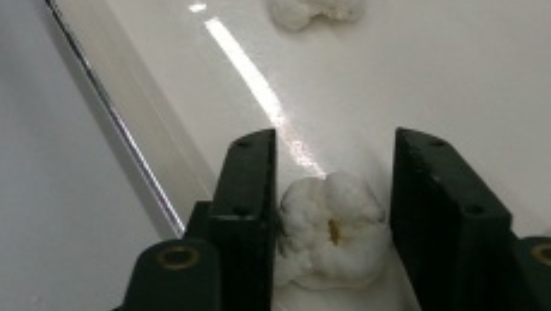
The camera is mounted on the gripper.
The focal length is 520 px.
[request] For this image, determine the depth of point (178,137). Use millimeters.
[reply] about 121 mm
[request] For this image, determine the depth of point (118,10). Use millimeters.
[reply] about 137 mm
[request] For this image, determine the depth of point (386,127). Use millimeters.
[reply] about 119 mm
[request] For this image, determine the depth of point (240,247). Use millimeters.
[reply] about 70 mm
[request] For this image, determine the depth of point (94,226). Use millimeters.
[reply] about 115 mm
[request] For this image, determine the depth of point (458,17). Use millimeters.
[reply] about 131 mm
